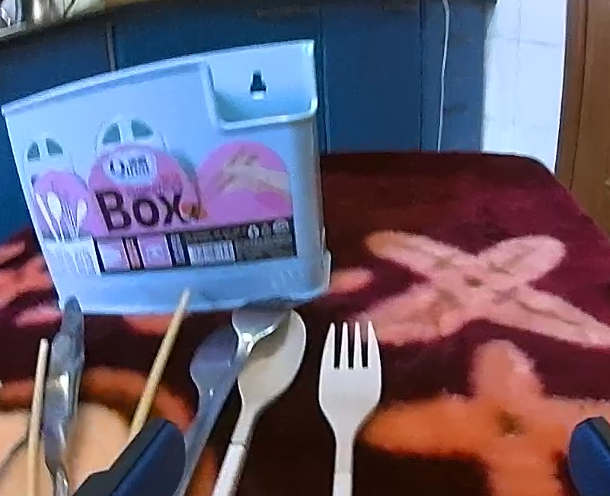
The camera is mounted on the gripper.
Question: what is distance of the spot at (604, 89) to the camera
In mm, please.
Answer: 1202 millimeters.

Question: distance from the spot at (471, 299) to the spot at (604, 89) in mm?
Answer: 1401 millimeters.

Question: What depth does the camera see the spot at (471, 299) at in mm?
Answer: 229 millimeters.

